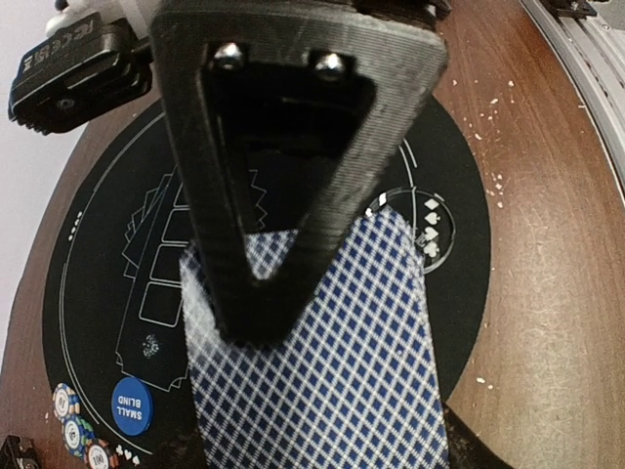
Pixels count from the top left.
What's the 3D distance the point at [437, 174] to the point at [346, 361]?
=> 18.1 cm
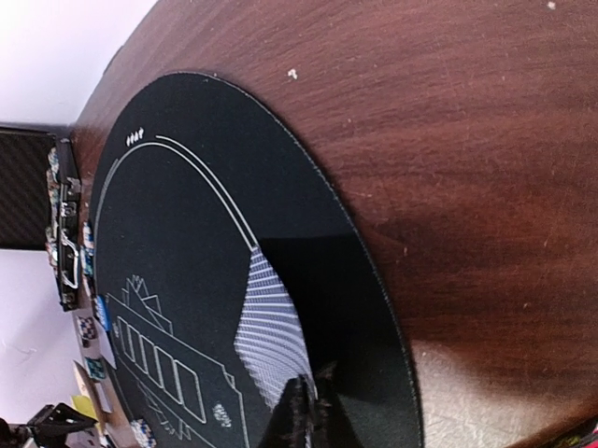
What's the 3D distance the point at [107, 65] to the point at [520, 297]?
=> 47.5 cm
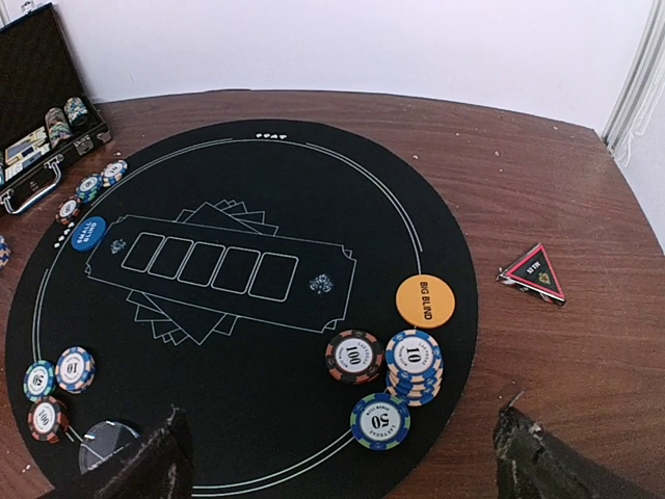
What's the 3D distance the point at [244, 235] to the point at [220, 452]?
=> 19.4 cm
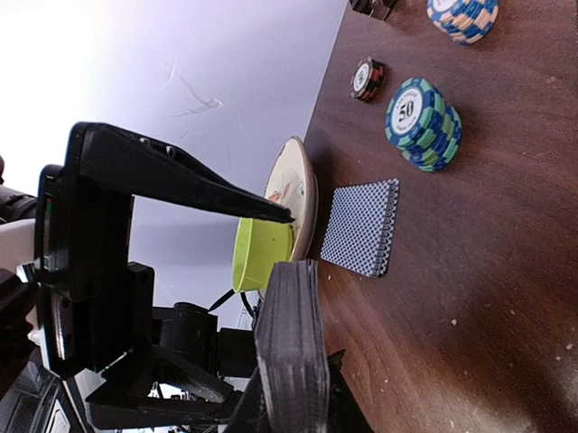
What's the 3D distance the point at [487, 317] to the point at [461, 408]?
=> 4.2 cm
